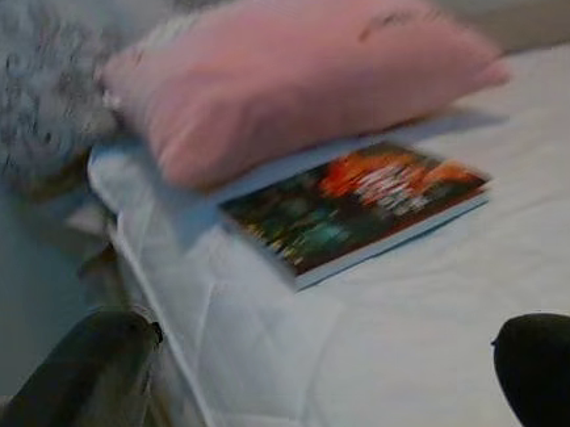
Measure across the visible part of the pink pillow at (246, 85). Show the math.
Actual size ≈ 35.8 cm
Edge pixels: (130, 125), (450, 17)
Size in the image = √((450 - 130)² + (125 - 17)²) = 338 px
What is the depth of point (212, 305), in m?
0.439
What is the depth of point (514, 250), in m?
0.413
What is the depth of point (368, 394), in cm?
31.5
